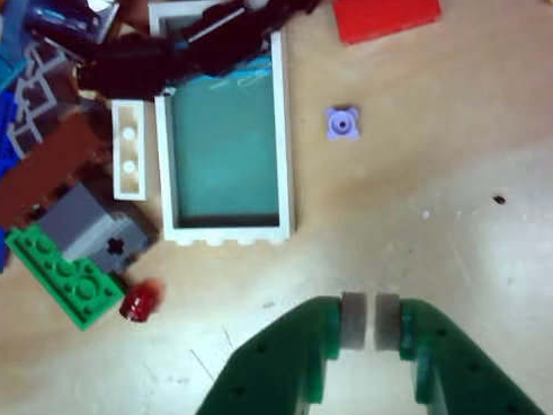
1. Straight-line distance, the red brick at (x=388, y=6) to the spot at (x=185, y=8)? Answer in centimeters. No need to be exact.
Somewhere around 5 cm.
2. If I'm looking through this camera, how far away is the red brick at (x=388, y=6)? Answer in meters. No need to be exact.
Around 0.08 m.
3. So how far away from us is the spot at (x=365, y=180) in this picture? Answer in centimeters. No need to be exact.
Close to 9 cm.
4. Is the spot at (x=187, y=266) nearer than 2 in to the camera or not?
no
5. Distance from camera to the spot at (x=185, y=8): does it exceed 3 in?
yes
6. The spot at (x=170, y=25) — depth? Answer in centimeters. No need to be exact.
9 cm, roughly.
